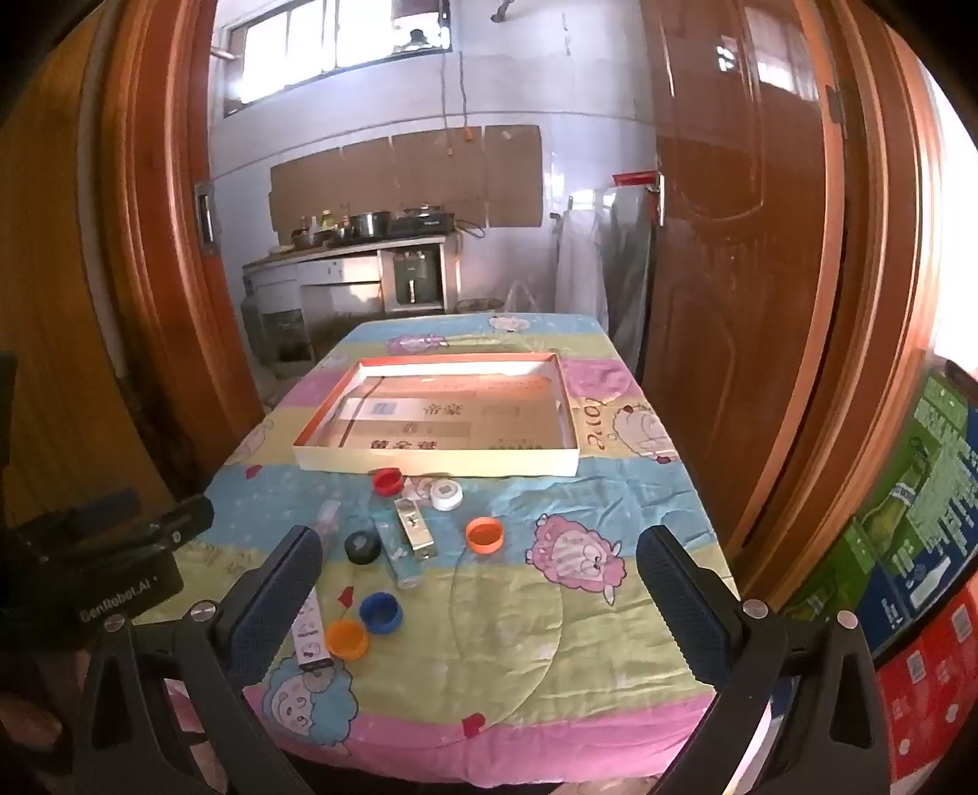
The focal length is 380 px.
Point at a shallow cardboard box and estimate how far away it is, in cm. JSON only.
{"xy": [437, 460], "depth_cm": 35.8}
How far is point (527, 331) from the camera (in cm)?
71.4
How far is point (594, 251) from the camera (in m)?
1.44
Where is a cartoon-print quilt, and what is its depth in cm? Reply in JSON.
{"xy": [612, 490], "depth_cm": 34.0}
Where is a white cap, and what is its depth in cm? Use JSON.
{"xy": [447, 494], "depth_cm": 33.3}
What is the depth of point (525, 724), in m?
0.17
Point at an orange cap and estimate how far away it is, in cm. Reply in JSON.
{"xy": [485, 534], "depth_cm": 29.9}
